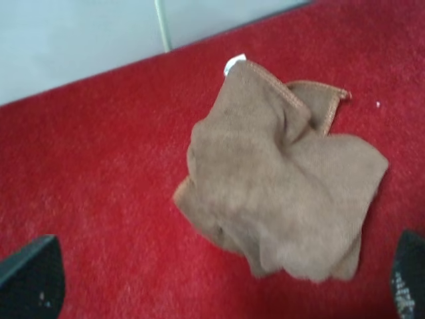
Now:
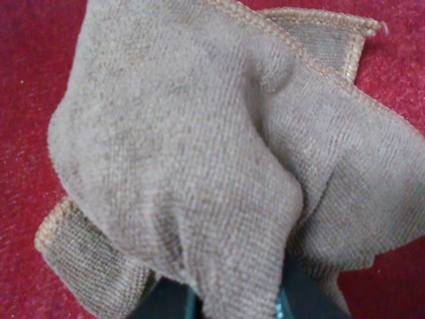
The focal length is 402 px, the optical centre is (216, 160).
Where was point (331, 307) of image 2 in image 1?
on the gripper
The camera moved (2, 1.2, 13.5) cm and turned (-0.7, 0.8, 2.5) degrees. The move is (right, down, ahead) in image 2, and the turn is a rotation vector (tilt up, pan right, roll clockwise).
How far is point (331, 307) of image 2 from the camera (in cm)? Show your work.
In image 1: it moves with the camera, so can't triangulate
Estimated depth ≈ 8.2 cm
